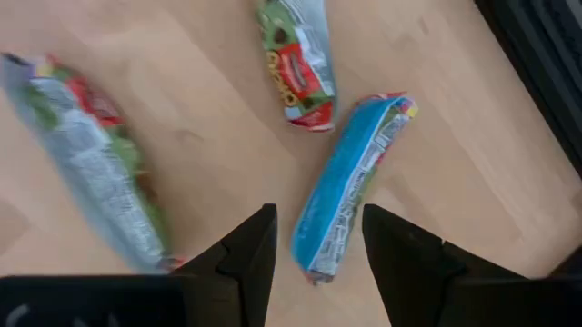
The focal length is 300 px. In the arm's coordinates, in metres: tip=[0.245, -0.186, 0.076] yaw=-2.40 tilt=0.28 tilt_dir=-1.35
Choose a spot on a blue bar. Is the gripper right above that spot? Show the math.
Blue bar: at (350, 196)
Where the gripper would land: (290, 178)
Offset right in the picture ≈ 0.029 m
Offset up in the picture ≈ -0.005 m
Picture right, in the arm's axes = (cos(yaw), sin(yaw)) = (cos(-2.40), sin(-2.40)) = (-0.737, -0.675)
Picture up, in the arm's axes = (-sin(yaw), cos(yaw)) = (0.675, -0.737)
Move = offset right * picture right + offset up * picture up = 0.029 * (-0.737, -0.675) + (-0.005) * (0.675, -0.737) = (-0.025, -0.016) m
Goal = tip + move = (0.245, -0.186) + (-0.025, -0.016) = (0.220, -0.202) m
Length of the move = sqrt((-0.025)^2 + (-0.016)^2) = 0.030 m
Lined up (within 0.02 m)? 0.030 >= 0.02, so no
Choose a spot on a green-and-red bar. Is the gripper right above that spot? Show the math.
Green-and-red bar: at (296, 63)
Where the gripper would land: (290, 178)
Offset right in the picture ≈ -0.001 m
Offset up in the picture ≈ 0.066 m
Picture right, in the arm's axes = (cos(yaw), sin(yaw)) = (cos(-2.40), sin(-2.40)) = (-0.737, -0.675)
Picture up, in the arm's axes = (-sin(yaw), cos(yaw)) = (0.675, -0.737)
Move = offset right * picture right + offset up * picture up = -0.001 * (-0.737, -0.675) + 0.066 * (0.675, -0.737) = (0.045, -0.048) m
Goal = tip + move = (0.245, -0.186) + (0.045, -0.048) = (0.290, -0.234) m
Length of the move = sqrt(0.045^2 + (-0.048)^2) = 0.066 m
Lined up (within 0.02 m)? 0.066 >= 0.02, so no
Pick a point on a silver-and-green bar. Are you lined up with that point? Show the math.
Silver-and-green bar: at (91, 163)
Where the gripper would land: (290, 178)
Offset right in the picture ≈ -0.105 m
Offset up in the picture ≈ 0.014 m
Picture right, in the arm's axes = (cos(yaw), sin(yaw)) = (cos(-2.40), sin(-2.40)) = (-0.737, -0.675)
Picture up, in the arm's axes = (-sin(yaw), cos(yaw)) = (0.675, -0.737)
Move = offset right * picture right + offset up * picture up = -0.105 * (-0.737, -0.675) + 0.014 * (0.675, -0.737) = (0.087, 0.061) m
Goal = tip + move = (0.245, -0.186) + (0.087, 0.061) = (0.332, -0.125) m
Length of the move = sqrt(0.087^2 + 0.061^2) = 0.106 m
Lined up (within 0.02 m)? 0.106 >= 0.02, so no
